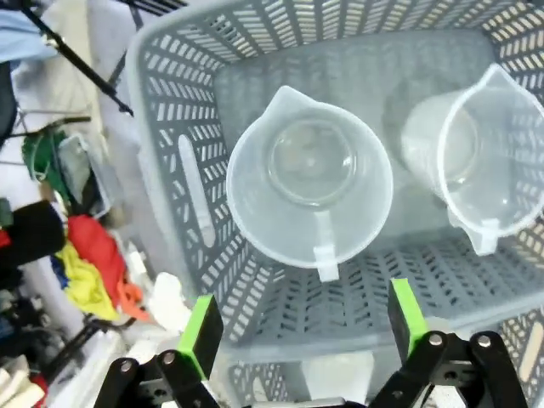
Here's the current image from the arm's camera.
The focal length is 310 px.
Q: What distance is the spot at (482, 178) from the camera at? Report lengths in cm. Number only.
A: 26
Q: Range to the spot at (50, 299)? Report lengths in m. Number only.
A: 1.66
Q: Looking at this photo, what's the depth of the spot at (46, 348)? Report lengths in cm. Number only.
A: 163
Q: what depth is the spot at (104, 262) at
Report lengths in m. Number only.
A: 1.18
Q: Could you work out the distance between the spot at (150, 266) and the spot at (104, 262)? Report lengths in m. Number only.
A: 0.27
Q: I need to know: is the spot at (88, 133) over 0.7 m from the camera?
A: Yes
